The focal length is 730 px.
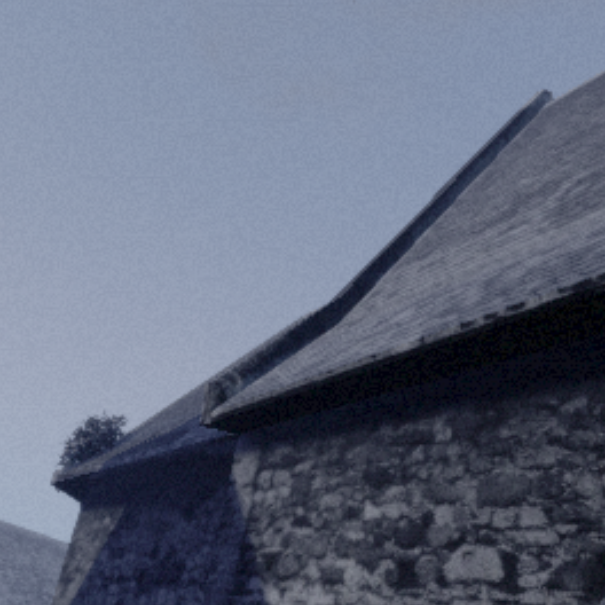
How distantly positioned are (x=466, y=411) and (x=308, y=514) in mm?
1619

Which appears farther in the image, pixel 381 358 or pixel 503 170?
pixel 503 170

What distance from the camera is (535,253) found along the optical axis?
220 inches

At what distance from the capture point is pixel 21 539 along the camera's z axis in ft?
113

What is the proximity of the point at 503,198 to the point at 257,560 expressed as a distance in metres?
4.61

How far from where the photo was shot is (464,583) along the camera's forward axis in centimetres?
439

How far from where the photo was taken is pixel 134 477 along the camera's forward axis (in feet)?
34.8

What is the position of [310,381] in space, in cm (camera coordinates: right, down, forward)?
(1, 59, 574)

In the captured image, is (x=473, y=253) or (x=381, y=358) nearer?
(x=381, y=358)

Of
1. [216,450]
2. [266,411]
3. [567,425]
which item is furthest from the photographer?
[216,450]

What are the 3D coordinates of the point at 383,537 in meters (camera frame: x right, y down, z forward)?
(0.48, 1.52, 5.04)

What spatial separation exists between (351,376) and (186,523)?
4.31 meters

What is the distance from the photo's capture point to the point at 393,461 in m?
5.26

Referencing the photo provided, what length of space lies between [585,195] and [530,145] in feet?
11.7

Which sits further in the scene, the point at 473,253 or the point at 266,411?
the point at 473,253

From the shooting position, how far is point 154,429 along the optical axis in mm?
11375

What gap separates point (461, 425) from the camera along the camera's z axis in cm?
489

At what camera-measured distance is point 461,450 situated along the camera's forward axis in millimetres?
4806

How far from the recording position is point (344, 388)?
18.4ft

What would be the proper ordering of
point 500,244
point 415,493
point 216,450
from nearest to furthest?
1. point 415,493
2. point 500,244
3. point 216,450

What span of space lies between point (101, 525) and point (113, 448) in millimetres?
1536

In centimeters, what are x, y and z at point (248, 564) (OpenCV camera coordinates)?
(-49, 214, 616)

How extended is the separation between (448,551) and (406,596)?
1.32ft
